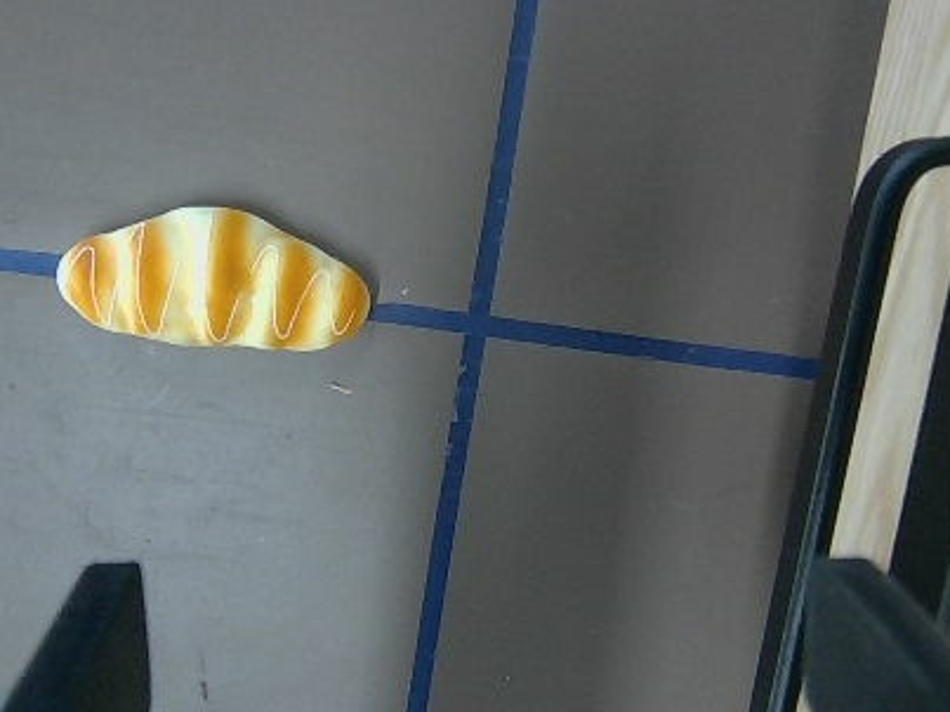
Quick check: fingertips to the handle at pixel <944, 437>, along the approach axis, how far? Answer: 4.5 in
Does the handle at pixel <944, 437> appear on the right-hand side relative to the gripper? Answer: yep
